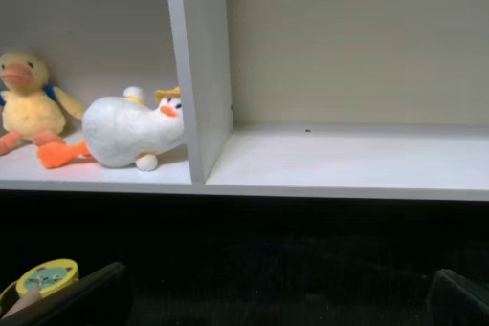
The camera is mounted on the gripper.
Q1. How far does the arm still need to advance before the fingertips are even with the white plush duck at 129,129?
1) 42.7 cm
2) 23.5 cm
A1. 2)

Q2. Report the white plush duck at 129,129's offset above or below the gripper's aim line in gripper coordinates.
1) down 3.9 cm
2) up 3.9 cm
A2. 1)

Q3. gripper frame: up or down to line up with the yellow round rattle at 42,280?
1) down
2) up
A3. 1)

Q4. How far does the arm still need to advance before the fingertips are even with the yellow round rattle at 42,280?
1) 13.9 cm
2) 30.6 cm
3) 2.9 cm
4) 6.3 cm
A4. 1)

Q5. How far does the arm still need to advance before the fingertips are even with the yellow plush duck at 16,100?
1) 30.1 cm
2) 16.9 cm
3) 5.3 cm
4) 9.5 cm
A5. 1)

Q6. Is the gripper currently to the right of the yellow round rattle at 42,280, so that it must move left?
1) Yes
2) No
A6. 1)

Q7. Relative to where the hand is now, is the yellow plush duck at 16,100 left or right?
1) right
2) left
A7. 2)

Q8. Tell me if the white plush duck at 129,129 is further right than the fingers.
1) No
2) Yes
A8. 1)

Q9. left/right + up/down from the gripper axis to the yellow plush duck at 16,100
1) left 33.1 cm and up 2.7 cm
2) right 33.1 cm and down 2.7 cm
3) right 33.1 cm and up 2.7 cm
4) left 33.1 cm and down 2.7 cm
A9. 4)

